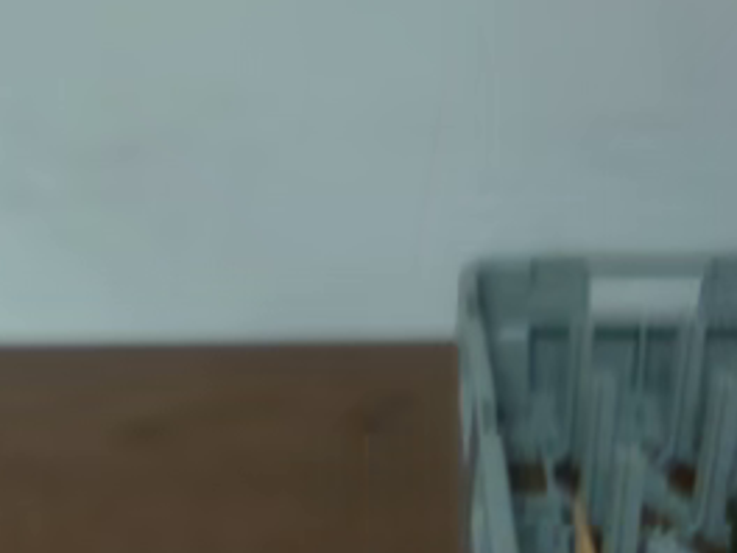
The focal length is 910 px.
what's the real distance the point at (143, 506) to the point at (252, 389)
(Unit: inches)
Straight line: 4.7 inches.
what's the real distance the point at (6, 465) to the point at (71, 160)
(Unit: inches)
Straight line: 7.7 inches.
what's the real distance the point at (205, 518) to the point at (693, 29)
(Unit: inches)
Straight line: 15.4 inches.
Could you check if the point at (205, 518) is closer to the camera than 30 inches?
yes
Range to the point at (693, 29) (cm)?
Around 53.9 centimeters.
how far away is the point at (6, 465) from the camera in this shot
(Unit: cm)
I'd say 52.0 centimeters.
